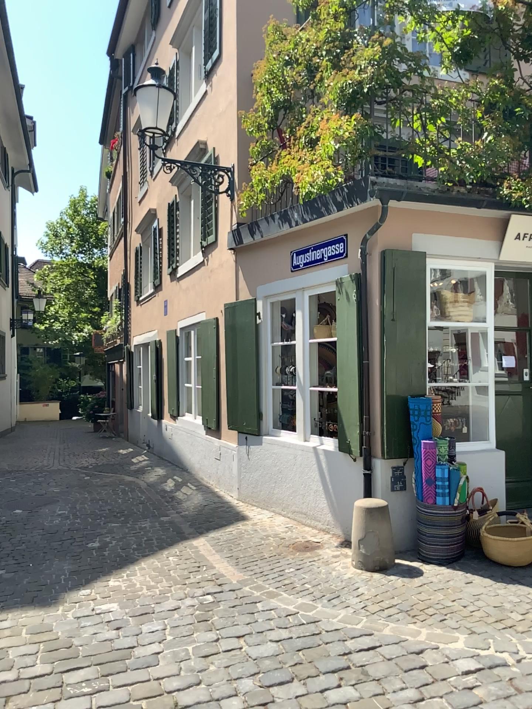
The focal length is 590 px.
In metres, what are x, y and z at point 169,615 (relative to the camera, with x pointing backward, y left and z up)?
(-3.72, 0.62, -1.66)

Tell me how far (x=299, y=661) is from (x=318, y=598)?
77 cm

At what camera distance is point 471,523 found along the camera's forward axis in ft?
15.0

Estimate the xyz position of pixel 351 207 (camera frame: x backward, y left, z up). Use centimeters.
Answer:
(-497, -71, 122)

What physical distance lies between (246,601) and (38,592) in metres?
1.54

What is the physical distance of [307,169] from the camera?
15.9 ft

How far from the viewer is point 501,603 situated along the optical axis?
3.73 meters

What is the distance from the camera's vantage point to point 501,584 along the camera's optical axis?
4078 mm

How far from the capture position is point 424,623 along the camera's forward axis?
3.46 metres

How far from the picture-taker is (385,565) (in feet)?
14.4

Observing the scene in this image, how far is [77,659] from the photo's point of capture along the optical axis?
10.6 ft

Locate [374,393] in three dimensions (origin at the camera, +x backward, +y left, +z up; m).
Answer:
(-4.89, -0.89, -0.34)

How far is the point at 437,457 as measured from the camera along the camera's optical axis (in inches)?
180

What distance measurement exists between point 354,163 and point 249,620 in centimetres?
357

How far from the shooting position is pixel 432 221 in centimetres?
498
